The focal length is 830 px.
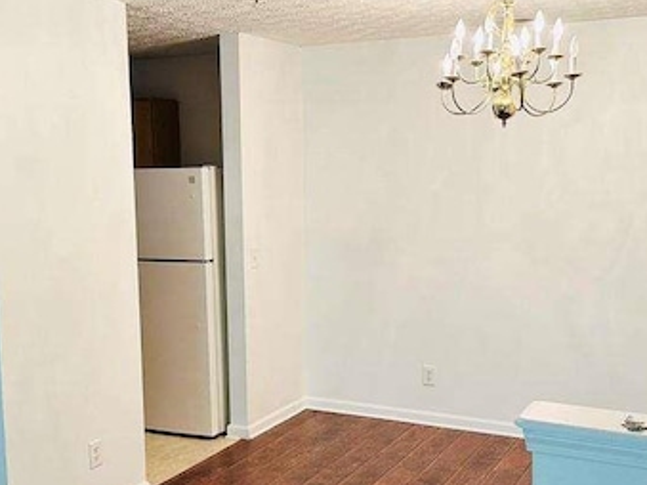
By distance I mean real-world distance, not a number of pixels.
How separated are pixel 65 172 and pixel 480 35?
1751mm

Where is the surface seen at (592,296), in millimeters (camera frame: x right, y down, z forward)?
(1487, 305, 4606)

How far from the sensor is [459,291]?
4.94 m

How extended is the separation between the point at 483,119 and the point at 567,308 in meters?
1.17

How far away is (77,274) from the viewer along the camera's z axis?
139 inches

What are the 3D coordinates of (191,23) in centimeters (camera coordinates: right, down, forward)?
(-69, -113, 438)

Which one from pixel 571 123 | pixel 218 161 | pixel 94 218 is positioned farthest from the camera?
pixel 218 161

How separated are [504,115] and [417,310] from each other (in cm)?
204

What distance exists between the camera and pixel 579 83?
4554mm

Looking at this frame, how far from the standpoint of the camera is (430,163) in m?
4.95

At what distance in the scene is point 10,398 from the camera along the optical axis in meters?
3.20

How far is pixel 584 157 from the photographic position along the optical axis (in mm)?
4571

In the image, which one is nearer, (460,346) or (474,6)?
(474,6)

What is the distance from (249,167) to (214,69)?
44.2 inches

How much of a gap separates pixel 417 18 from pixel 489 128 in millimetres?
827

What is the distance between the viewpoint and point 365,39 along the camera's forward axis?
496 cm

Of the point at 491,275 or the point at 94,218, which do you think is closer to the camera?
the point at 94,218

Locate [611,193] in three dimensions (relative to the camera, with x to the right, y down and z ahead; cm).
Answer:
(155, -26, 453)

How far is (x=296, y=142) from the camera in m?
5.26

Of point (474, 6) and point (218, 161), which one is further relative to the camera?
point (218, 161)

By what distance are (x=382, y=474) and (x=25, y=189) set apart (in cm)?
228

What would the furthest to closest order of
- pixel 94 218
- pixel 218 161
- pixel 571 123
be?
1. pixel 218 161
2. pixel 571 123
3. pixel 94 218

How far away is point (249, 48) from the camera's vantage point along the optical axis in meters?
4.78
